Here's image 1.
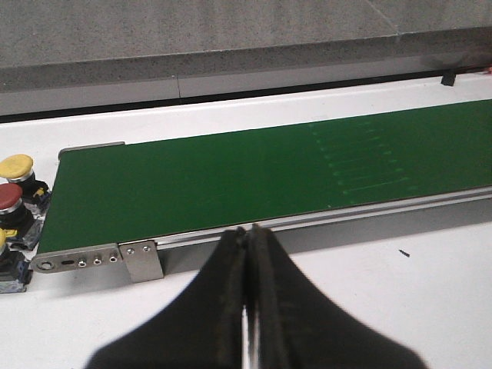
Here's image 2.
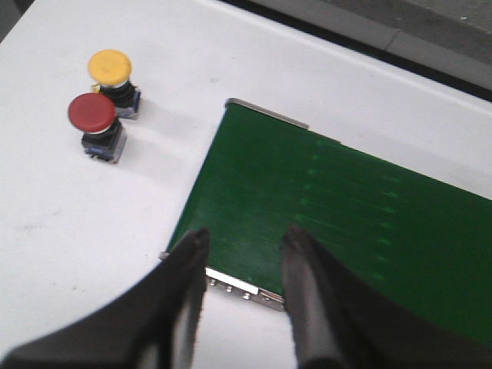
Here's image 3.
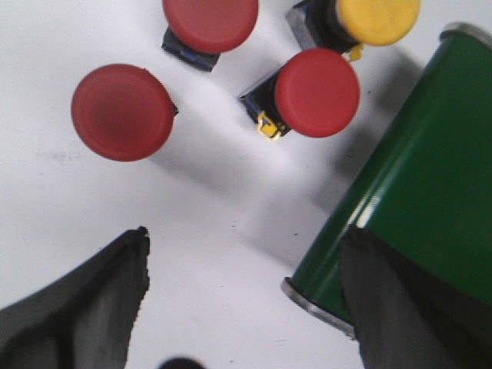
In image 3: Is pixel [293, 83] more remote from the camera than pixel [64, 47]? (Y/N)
N
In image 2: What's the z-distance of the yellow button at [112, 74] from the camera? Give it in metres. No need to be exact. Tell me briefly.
About 0.34 m.
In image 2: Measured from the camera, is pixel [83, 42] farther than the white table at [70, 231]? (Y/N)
Y
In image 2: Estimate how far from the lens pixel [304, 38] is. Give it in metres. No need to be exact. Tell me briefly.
0.48 m from the camera.
